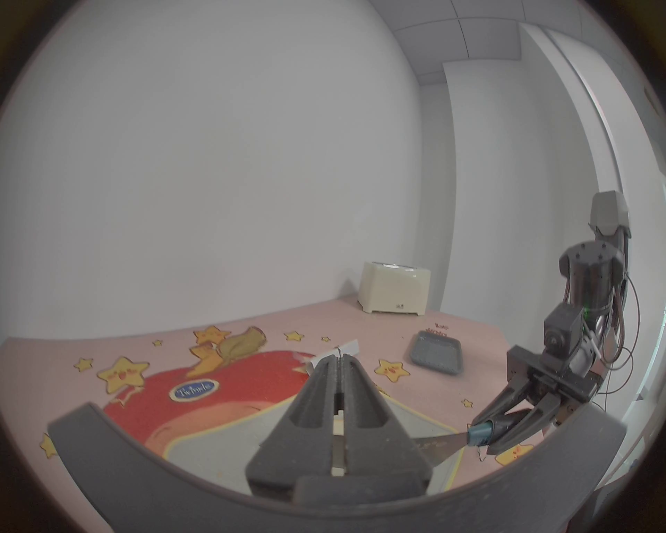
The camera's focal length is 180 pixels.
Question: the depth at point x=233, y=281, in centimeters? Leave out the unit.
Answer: 37.0

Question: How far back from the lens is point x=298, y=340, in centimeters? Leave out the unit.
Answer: 34.7

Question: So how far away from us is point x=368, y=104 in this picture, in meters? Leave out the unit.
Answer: 0.648

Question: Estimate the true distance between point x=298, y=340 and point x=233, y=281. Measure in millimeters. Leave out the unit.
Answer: 191

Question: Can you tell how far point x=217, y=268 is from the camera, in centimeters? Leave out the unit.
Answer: 33.7

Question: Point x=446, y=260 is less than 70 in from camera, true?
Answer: Yes.

